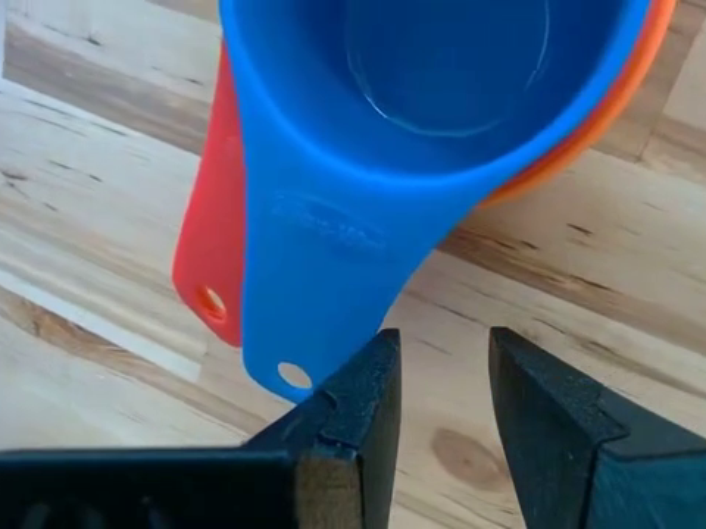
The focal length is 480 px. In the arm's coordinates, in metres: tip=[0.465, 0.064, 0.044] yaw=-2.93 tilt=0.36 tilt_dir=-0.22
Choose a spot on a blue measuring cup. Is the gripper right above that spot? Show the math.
Blue measuring cup: pixel (411, 96)
Spot straight below the gripper: (485, 295)
Error right in the image ≈ -0.021 m
Error up in the image ≈ 0.060 m
Image right, in the arm's axes = (cos(yaw), sin(yaw)) = (cos(-2.93), sin(-2.93)) = (-0.978, -0.210)
Image up, in the arm's axes = (-sin(yaw), cos(yaw)) = (0.210, -0.978)
Move = error right × image right + error up × image up = -0.021 × (-0.978, -0.210) + 0.060 × (0.210, -0.978) = (0.033, -0.054) m
Target = tip + move = (0.465, 0.064) + (0.033, -0.054) = (0.498, 0.010) m
Distance to move = √(0.033² + (-0.054)²) = 0.063 m
Lined up (within 0.02 m)? 0.063 ≥ 0.02, so no
